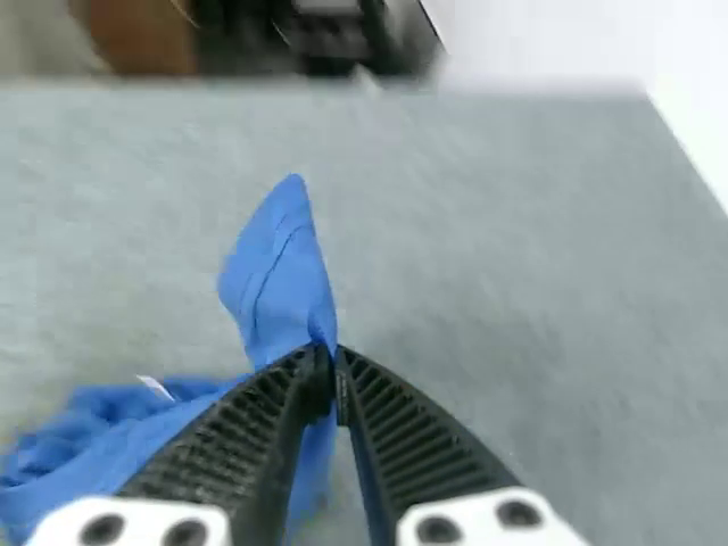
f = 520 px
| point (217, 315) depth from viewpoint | 0.392 meters |
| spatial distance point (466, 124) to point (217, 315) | 0.309 meters |
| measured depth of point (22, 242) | 0.409 meters |
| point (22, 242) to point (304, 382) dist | 0.385 meters |
